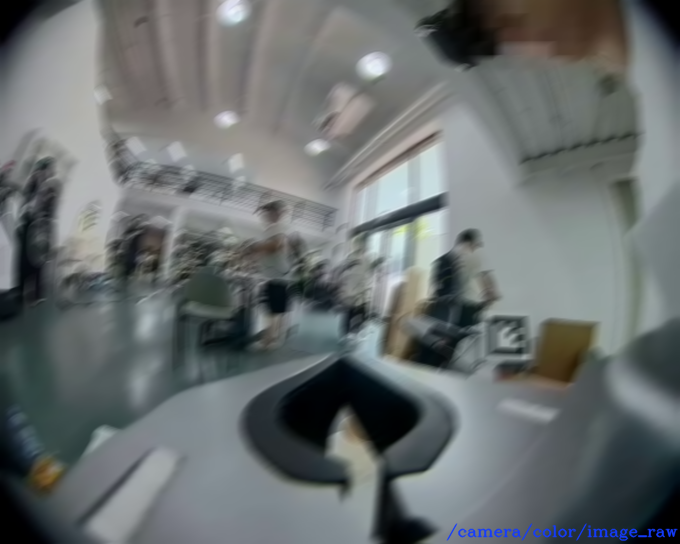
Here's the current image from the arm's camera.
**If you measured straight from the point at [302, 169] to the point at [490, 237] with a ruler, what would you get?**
6.5m

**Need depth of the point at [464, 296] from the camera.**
1.5m

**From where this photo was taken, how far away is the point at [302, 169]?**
6.1m

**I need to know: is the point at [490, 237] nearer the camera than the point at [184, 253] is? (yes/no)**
yes

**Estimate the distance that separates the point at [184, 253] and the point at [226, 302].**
5.2m

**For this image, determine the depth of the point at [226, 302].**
1.1m

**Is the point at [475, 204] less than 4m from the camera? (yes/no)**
yes

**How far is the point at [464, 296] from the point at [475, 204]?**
1.6m

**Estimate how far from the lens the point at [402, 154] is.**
4.1m

